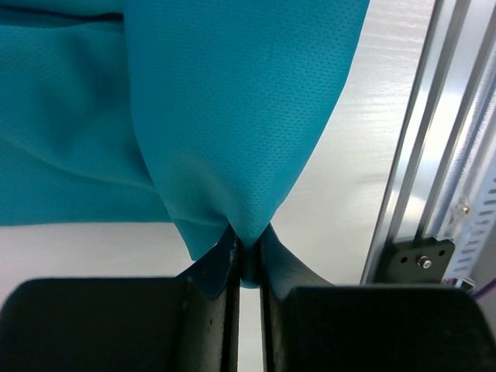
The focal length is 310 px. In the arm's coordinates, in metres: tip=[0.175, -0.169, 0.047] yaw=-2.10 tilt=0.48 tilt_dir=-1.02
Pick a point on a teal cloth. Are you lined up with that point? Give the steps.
Teal cloth: at (181, 112)
Where the gripper would land: (232, 186)
Offset right in the image ~ -0.026 m
Offset up in the image ~ 0.059 m
Image right, in the arm's axes = (cos(yaw), sin(yaw)) = (cos(-2.10), sin(-2.10)) = (-0.505, -0.863)
Image up, in the arm's axes = (-sin(yaw), cos(yaw)) = (0.863, -0.505)
Move = offset right * image right + offset up * image up = -0.026 * (-0.505, -0.863) + 0.059 * (0.863, -0.505) = (0.064, -0.007) m
Goal = tip + move = (0.175, -0.169) + (0.064, -0.007) = (0.239, -0.176) m
Distance to move = sqrt(0.064**2 + (-0.007)**2) = 0.064 m
Lined up (within 0.02 m)? 0.064 >= 0.02, so no
